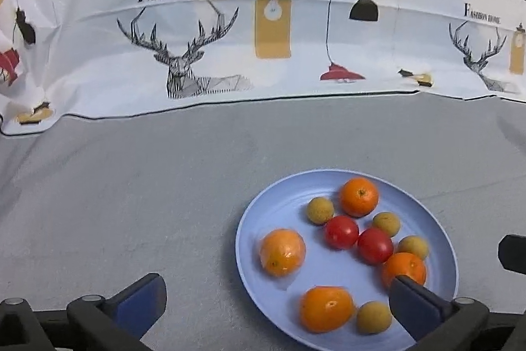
(1) How wide should I open the fingers to get around the red tomato located at x=341, y=231? No need to be exact. Write numbers in words.
Solution: Three centimetres.
(2) How far away does the red tomato located at x=341, y=231 sit from the point where this was shot? No need to be exact. Write numbers in words.
Solution: Thirty-two centimetres.
(3) Between the red tomato located at x=341, y=231 and the blue plate located at x=279, y=205, what's the distance? No need to be exact. Write numbers in words.
Solution: Seven centimetres.
